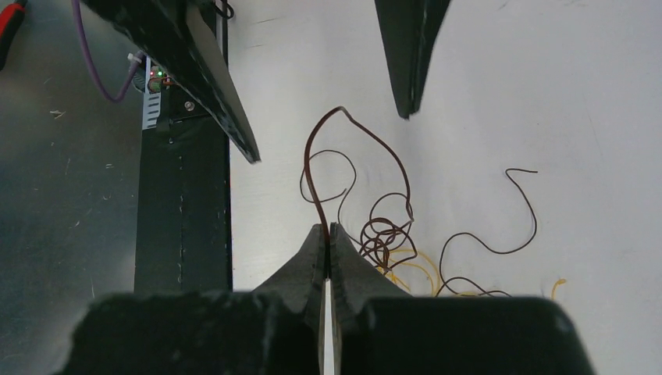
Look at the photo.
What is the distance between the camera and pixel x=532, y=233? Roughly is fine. I'd estimate 14 inches.
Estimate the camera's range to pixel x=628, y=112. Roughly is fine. Roughly 15 inches.
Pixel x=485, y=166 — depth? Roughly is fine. The camera is 15 inches from pixel x=485, y=166.
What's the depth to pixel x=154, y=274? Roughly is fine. The camera is 17 inches from pixel x=154, y=274.
